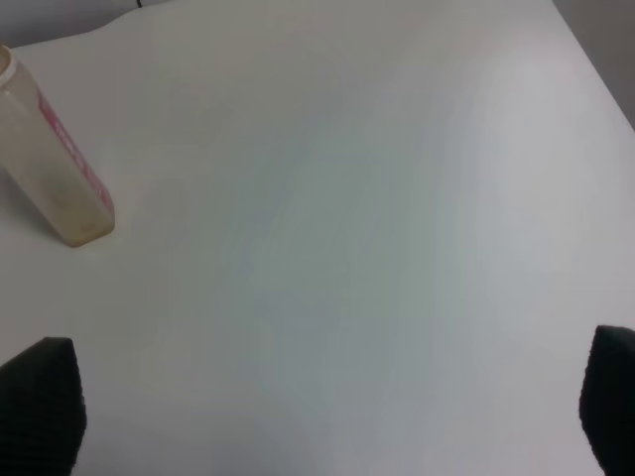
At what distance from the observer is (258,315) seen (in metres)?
0.384

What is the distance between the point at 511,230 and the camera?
16.01 inches

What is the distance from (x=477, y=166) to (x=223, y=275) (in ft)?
0.658

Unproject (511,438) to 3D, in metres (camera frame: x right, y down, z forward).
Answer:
(0.101, 0.106, 0.322)

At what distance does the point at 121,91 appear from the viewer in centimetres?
54.1

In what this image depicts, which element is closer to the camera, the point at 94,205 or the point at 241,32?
the point at 94,205

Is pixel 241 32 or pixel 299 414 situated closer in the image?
pixel 299 414

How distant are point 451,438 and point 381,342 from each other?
6.8cm

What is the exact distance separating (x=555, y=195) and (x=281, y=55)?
0.275 metres

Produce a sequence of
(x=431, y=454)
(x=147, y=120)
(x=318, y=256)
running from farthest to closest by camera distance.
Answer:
(x=147, y=120) → (x=318, y=256) → (x=431, y=454)

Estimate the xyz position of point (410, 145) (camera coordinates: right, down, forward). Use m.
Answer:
(0.070, -0.072, 0.465)

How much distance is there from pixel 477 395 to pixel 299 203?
18.3cm

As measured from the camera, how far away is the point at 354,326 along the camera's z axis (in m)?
0.373

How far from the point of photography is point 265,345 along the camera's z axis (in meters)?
0.371

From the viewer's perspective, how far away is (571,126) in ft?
1.511

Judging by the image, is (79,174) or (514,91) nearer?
(79,174)

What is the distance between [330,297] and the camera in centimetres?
38.8

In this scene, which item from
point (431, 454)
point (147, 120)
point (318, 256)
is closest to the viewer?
point (431, 454)

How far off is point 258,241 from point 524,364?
0.189 metres

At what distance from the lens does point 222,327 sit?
382 millimetres

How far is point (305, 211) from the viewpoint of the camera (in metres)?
0.435

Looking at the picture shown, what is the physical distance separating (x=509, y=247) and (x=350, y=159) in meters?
0.137

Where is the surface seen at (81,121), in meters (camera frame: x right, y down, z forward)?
(-0.203, -0.100, 0.521)
